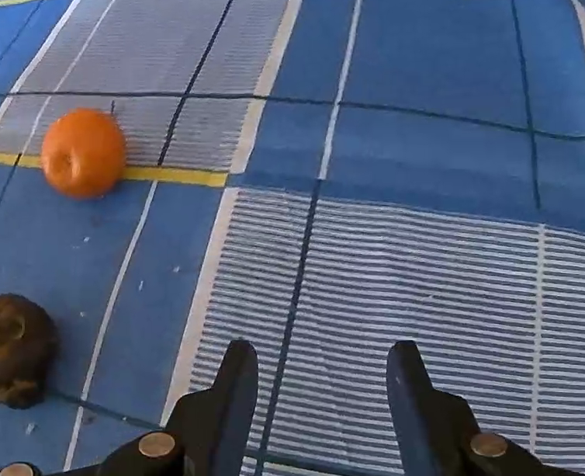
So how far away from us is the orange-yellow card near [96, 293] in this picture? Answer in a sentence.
I can't spot any orange-yellow card.
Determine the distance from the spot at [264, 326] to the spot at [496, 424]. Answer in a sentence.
From the spot at [264, 326] to the spot at [496, 424] it is 9.3 centimeters.
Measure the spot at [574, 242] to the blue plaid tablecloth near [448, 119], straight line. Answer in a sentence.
The spot at [574, 242] and the blue plaid tablecloth near [448, 119] are 8.0 centimeters apart.
